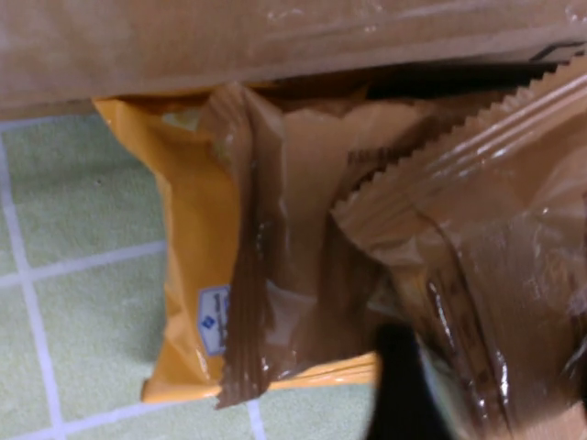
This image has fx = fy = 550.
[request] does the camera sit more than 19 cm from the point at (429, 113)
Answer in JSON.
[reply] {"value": false}
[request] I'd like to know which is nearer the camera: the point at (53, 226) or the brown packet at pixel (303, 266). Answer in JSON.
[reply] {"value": "brown packet at pixel (303, 266)"}
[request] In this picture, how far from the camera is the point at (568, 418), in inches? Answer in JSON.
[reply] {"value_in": 3.8}
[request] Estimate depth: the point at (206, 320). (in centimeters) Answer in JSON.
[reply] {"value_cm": 12.1}
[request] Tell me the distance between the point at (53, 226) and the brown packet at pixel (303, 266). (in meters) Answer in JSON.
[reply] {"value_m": 0.079}
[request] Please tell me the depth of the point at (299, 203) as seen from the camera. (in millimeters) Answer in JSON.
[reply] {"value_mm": 110}
